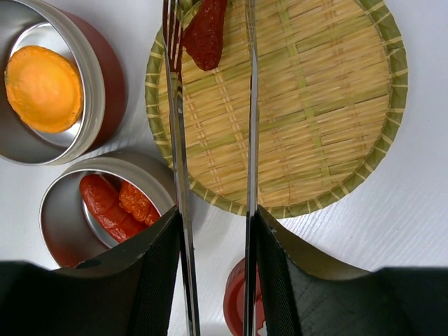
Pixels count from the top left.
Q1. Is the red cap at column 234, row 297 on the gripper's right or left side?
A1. I'm going with right.

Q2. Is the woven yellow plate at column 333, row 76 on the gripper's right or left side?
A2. I'm going with right.

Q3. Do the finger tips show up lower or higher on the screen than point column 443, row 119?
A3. In the photo, the finger tips appear lower than point column 443, row 119.

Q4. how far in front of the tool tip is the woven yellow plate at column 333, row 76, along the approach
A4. 0.089 m in the pointing direction.

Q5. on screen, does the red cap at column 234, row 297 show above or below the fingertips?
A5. In the picture, the red cap at column 234, row 297 is below the fingertips.

